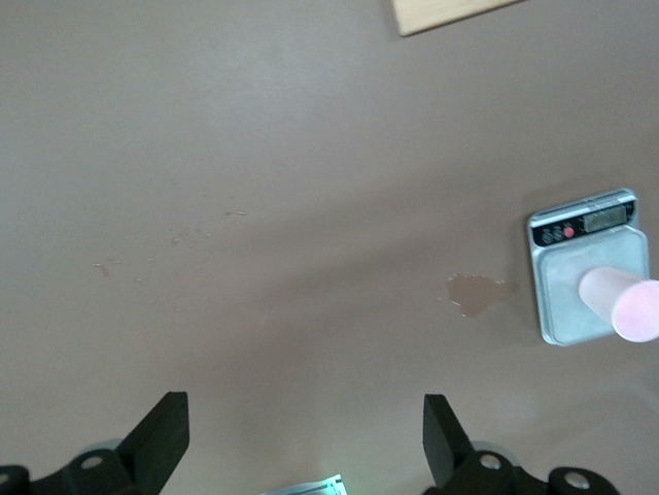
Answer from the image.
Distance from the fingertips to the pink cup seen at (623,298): 17 inches.
